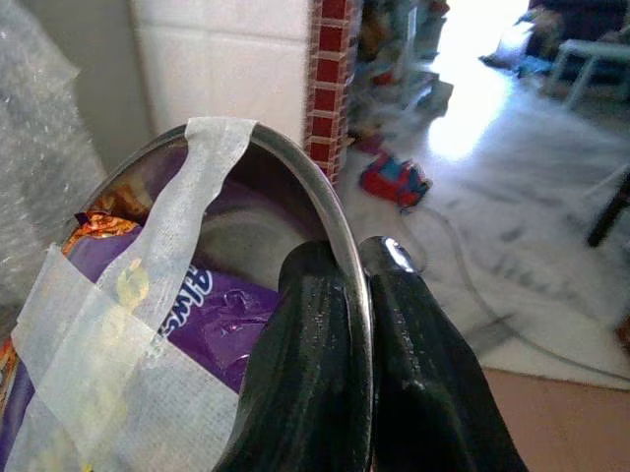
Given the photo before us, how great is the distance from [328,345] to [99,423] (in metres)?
0.08

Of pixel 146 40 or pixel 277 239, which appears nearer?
pixel 277 239

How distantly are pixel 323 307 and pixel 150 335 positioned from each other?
0.06 metres

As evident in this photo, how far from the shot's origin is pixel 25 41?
1.164 ft

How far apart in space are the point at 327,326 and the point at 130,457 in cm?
7.0

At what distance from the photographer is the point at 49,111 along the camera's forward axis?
37.7 centimetres

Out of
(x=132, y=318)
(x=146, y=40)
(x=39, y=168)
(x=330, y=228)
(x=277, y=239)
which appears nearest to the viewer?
(x=330, y=228)

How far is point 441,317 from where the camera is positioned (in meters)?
0.07

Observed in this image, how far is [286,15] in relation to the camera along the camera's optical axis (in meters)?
0.62

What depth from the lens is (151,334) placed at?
0.350 feet

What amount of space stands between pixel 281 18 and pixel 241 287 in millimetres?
617

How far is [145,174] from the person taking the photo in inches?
6.11

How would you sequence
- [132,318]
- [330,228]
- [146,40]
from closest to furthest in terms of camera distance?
[330,228] → [132,318] → [146,40]

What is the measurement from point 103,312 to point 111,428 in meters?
0.03

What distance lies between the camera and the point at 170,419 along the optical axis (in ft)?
0.32

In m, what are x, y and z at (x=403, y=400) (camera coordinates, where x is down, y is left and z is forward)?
(0.025, -0.013, 0.060)

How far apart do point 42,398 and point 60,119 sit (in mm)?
355

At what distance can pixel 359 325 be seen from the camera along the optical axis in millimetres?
73

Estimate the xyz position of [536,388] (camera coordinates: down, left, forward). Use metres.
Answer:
(0.384, -0.539, 0.981)

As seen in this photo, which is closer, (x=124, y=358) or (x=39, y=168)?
(x=124, y=358)

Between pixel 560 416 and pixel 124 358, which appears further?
pixel 560 416

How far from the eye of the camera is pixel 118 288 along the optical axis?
0.12 m

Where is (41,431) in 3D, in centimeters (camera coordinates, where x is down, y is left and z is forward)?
(5.9, 8.1, 11.9)
